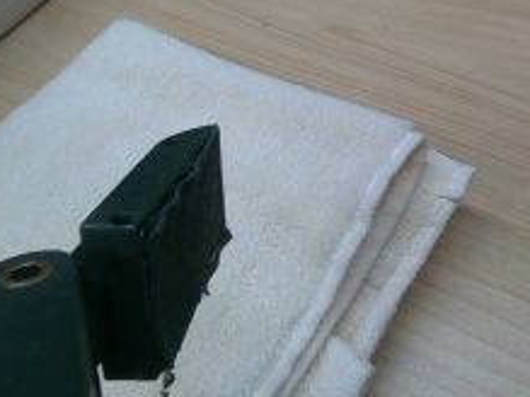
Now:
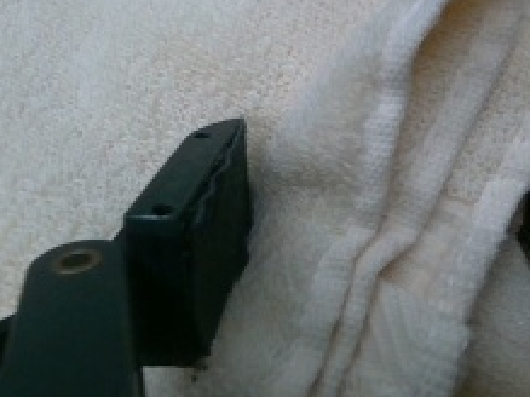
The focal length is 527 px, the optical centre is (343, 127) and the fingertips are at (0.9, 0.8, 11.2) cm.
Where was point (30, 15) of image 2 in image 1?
[127, 153]
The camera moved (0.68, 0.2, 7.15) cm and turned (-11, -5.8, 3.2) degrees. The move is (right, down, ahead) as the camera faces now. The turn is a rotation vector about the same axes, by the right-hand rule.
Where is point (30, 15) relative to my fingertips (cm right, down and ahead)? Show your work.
In image 1: (127, 153)
Lens distortion: small
With the camera's turn undone = (127, 153) rotated by (11, 5.8, -3.2) degrees = (185, 62)
Parallax in x = 185 - 30 = 155 px
Pixels from centre = 185 - 343 = -158 px
Depth = (focal length · move right - pixels from centre · move ahead) / parallax = (527 · 0.68 - (-158) · 7.15) / 155 = (358.36 - (-1129.7)) / 155 = 1488.06 / 155 = 9.6 cm
Right of the camera = (x - centre x) · depth / focal length = (30 - 343) · 9.6 / 527 = -5.7 cm
Down from the camera = (y - centre y) · depth / focal length = (15 - 127) · 9.6 / 527 = -2.0 cm
From the fingertips = (right, down, depth) - fingertips = (-5.7, -2.0, 9.6) - (0.9, 0.8, 11.2) = (-6.6, -2.8, -1.6) cm
Between the fingers? no
